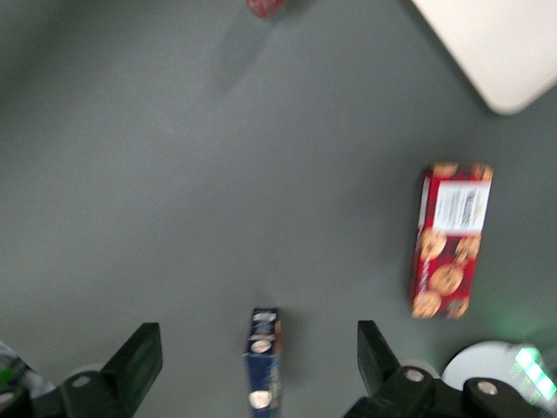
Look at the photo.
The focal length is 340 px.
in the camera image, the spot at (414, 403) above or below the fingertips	Below.
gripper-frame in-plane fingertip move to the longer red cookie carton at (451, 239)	Right by 22.7 centimeters, down by 2.3 centimeters.
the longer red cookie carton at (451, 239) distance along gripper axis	25.7 centimeters.
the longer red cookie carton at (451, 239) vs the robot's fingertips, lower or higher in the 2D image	Higher.
